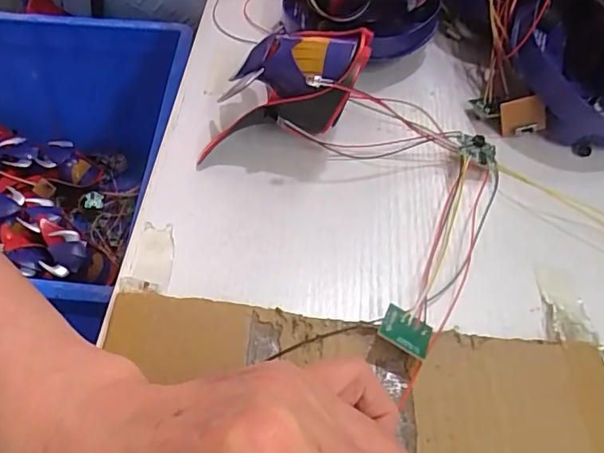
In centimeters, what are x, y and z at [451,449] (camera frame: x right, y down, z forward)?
(5.8, 9.0, 22.6)

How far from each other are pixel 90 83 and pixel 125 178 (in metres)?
0.148

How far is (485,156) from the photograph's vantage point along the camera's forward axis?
33.5 cm

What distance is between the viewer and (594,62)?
15.26 inches

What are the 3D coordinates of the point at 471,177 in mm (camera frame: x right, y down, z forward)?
(96, -28, 331)

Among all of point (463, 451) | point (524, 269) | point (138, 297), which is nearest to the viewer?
point (463, 451)

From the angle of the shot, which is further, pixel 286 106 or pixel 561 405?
pixel 286 106

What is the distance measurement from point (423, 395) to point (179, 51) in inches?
21.24

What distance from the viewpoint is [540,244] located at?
1.006 feet

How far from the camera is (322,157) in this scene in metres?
0.331

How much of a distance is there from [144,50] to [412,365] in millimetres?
579

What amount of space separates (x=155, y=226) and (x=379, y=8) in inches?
8.57

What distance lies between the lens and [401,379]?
0.790ft

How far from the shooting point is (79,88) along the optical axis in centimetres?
73.2

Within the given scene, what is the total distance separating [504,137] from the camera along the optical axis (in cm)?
36.4

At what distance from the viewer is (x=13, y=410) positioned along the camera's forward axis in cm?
16.2

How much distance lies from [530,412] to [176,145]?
23.4 centimetres

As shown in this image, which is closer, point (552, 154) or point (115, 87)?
point (552, 154)

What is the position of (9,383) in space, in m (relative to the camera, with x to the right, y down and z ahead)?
(-0.098, 0.053, 0.167)

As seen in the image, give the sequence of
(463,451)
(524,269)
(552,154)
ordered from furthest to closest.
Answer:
(552,154) > (524,269) > (463,451)

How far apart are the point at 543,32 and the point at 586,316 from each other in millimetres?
189

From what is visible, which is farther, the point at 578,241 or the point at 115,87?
the point at 115,87

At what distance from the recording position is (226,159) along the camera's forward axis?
1.065 ft
